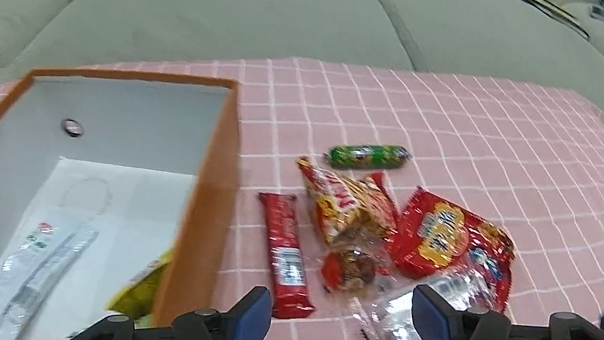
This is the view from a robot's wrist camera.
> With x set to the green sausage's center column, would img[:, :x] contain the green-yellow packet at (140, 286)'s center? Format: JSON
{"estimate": "yes"}
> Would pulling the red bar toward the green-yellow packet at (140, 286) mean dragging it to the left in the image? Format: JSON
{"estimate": "yes"}
